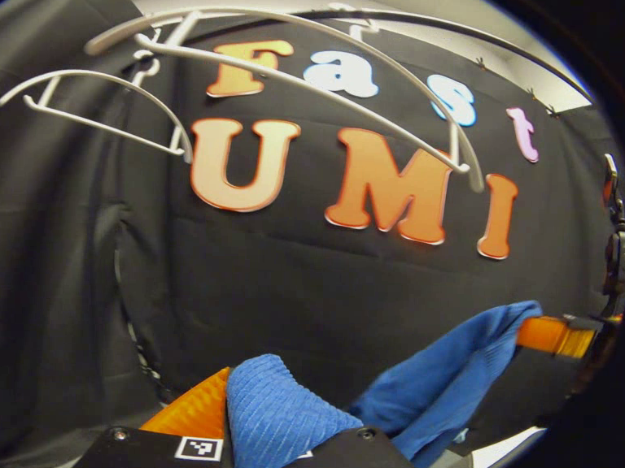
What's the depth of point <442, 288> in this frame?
about 27.3 inches
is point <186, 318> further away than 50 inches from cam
nope
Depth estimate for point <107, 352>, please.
about 22.0 inches
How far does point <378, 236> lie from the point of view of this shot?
about 27.3 inches
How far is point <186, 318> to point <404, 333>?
about 26.4 inches
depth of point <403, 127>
about 27.3 inches
